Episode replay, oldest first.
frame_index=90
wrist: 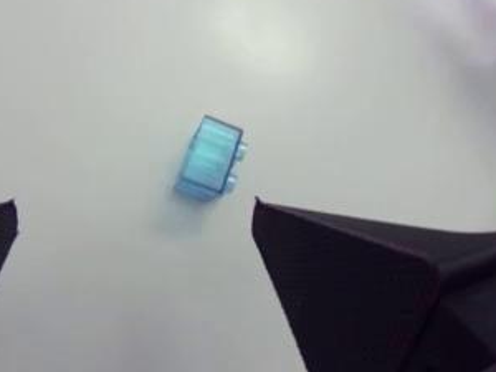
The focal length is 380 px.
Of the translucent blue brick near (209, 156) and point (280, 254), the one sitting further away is the translucent blue brick near (209, 156).
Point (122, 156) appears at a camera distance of 18.2 centimeters.
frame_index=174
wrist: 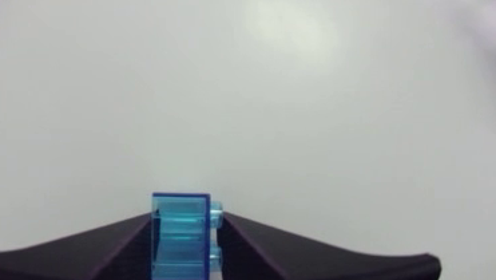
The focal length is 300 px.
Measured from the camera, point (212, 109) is 14.0 centimeters away.
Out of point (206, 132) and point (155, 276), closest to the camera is point (155, 276).
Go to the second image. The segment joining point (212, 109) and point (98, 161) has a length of 6.0 centimeters.
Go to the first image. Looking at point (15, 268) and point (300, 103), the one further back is point (300, 103).
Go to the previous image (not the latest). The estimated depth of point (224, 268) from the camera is 19.0 centimeters.
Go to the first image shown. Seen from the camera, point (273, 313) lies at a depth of 19.5 centimeters.
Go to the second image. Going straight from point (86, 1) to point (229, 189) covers 13.4 centimeters.
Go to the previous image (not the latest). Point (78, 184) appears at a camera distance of 17.4 centimeters.
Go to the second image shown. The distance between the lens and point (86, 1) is 14.6 centimeters.
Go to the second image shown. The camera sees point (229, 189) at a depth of 13.3 centimeters.
